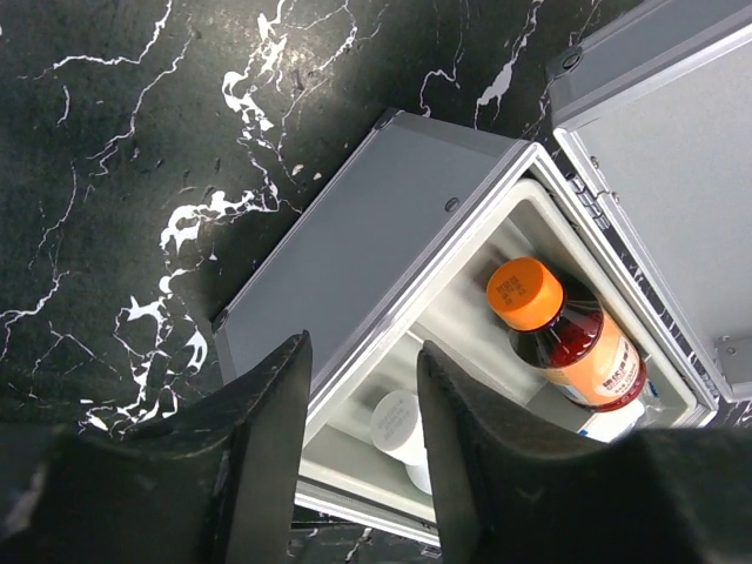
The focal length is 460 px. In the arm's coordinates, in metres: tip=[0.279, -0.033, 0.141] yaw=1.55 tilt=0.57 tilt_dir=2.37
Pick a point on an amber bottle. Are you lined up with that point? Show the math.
Amber bottle: at (576, 335)
Going straight down, the gripper lands at: (274, 224)
Error right in the image ≈ 0.102 m
Error up in the image ≈ -0.025 m
Image right, in the arm's axes = (cos(yaw), sin(yaw)) = (cos(1.55), sin(1.55)) = (0.021, 1.000)
Image up, in the arm's axes = (-sin(yaw), cos(yaw)) = (-1.000, 0.021)
Move = error right · image right + error up · image up = 0.102 · (0.021, 1.000) + (-0.025) · (-1.000, 0.021) = (0.027, 0.101) m
Target = tip + move = (0.279, -0.033) + (0.027, 0.101) = (0.306, 0.068) m
Length of the move = √(0.027² + 0.101²) = 0.105 m
Lined up (within 0.02 m)? 0.105 ≥ 0.02, so no
